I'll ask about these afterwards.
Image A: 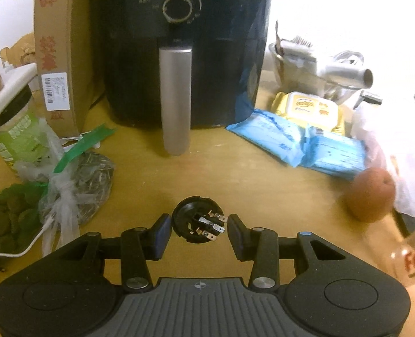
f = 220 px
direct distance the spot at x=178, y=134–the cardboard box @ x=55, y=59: 19.4 cm.
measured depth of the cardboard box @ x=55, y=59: 19.4 cm.
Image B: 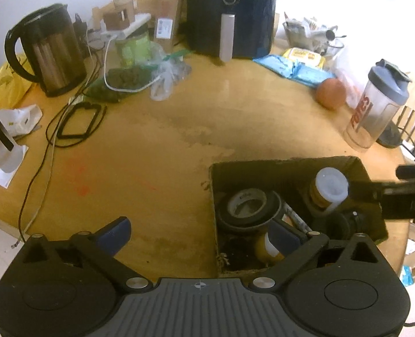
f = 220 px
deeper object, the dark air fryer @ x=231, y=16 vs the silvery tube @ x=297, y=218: The dark air fryer.
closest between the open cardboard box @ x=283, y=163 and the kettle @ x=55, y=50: The open cardboard box.
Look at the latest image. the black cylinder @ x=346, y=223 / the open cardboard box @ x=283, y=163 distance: 11.8 cm.
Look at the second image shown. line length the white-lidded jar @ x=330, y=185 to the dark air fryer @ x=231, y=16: 42.5 cm.
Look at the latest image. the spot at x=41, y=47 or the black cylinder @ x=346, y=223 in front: The black cylinder @ x=346, y=223.
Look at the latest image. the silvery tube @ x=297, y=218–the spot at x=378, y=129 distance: 26.9 cm.
